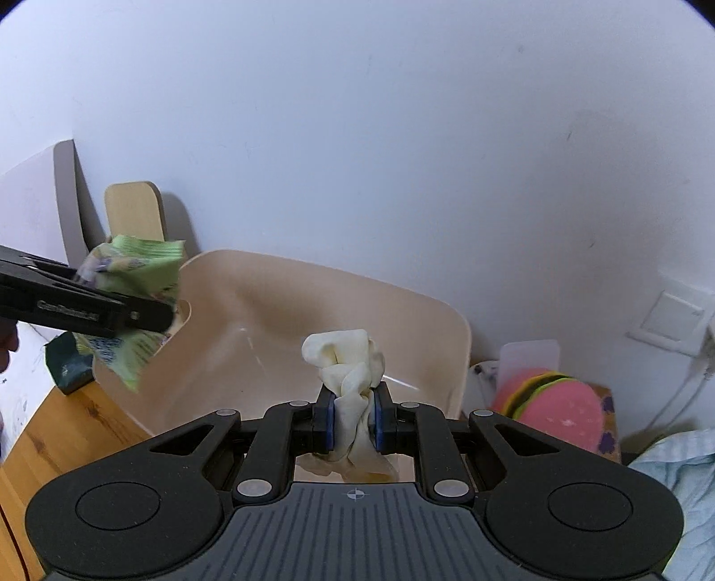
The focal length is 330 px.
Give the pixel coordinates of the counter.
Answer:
(67, 429)

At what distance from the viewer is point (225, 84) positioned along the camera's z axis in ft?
0.801

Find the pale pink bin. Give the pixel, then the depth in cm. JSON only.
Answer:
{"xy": [313, 313], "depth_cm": 34.5}

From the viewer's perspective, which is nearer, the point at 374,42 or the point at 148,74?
the point at 374,42

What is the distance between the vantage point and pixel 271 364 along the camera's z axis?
36.6 cm

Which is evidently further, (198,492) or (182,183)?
(182,183)

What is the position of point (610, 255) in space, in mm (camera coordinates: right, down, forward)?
(228, -54, 229)

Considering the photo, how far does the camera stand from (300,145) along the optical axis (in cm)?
27.0

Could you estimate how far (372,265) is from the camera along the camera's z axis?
0.331 meters

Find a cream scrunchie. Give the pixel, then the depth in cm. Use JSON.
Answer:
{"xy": [344, 357], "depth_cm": 12.9}

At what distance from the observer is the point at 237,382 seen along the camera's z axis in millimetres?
348

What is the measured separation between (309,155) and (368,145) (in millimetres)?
56

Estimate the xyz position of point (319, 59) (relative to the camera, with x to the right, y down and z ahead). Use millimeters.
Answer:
(-26, -206, 211)

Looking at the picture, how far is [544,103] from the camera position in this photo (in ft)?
0.583

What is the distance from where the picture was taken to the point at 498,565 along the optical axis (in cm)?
3.7

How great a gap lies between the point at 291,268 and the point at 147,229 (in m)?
0.206

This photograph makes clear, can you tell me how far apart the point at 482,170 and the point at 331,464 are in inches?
9.20

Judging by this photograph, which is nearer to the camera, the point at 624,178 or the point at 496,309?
the point at 624,178

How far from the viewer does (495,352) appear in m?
0.348

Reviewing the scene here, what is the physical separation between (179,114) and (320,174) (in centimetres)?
17.9
